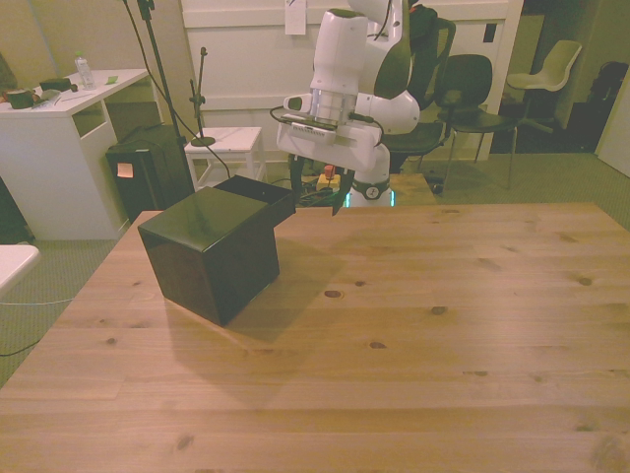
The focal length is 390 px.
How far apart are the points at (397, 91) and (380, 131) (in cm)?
11.5
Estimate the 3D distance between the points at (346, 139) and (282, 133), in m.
0.135
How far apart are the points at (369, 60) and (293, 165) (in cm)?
23.3
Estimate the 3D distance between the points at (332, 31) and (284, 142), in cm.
21.3
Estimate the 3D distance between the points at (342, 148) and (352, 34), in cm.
17.9
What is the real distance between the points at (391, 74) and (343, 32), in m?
0.127
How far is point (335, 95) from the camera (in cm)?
64.6
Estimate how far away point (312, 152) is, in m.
0.719
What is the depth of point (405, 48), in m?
0.695
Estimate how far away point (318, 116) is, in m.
0.666
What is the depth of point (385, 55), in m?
0.691
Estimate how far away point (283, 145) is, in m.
0.748
